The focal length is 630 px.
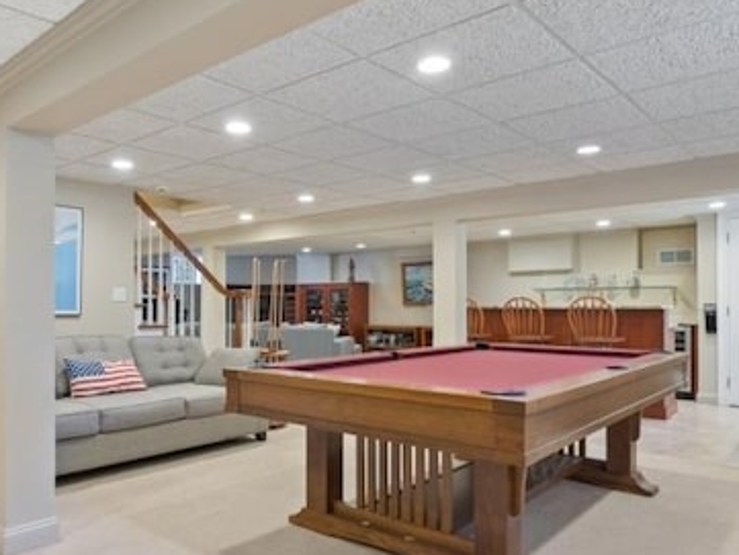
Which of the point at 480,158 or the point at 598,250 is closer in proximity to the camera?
the point at 480,158

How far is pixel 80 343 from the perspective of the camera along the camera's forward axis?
470 cm

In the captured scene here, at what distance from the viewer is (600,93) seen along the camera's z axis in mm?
3485

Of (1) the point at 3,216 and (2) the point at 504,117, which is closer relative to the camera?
(1) the point at 3,216

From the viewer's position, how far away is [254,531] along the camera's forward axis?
3049 millimetres

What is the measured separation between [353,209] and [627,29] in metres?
4.78

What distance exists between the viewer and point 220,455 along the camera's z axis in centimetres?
452

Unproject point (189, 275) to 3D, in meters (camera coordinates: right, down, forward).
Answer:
(-2.19, -0.02, 7.33)

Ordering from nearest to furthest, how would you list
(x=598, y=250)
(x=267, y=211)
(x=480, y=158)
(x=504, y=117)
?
(x=504, y=117) < (x=480, y=158) < (x=267, y=211) < (x=598, y=250)

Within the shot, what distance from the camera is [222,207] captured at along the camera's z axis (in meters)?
7.26

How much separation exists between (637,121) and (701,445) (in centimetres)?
290

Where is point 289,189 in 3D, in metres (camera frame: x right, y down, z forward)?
(-0.78, -0.83, 5.89)

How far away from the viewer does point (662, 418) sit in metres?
6.59

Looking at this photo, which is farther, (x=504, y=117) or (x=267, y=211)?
(x=267, y=211)

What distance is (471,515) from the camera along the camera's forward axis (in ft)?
11.0

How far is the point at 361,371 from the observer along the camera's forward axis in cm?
324

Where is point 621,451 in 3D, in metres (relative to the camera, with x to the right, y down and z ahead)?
(1.50, 1.06, 4.02)

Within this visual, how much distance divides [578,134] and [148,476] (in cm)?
356

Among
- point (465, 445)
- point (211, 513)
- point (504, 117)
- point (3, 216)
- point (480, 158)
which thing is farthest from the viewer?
point (480, 158)

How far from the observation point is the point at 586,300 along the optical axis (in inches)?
327

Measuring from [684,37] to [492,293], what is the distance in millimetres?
7737

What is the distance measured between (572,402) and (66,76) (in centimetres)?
233

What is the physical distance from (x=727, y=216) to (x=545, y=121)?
16.1 ft
